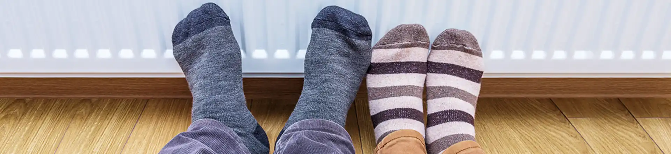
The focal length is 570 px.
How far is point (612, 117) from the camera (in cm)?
106.4
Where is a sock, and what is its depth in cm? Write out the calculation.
Pixel: (333, 65)
Endpoints: (317, 118), (350, 11)
Span in the image = √((350 - 317)² + (118 - 11)²) = 112 px
Physical span ≈ 18.2 cm
Depth = focal length · physical span / span in the image = 570 · 18.2 / 112 = 92.6 cm
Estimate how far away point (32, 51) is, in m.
0.928
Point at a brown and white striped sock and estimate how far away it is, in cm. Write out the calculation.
Pixel: (398, 81)
Endpoints: (379, 141), (406, 24)
Span in the image = √((406 - 379)² + (141 - 24)²) = 120 px
Physical span ≈ 20.4 cm
Depth = focal length · physical span / span in the image = 570 · 20.4 / 120 = 96.9 cm
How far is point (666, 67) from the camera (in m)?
0.976
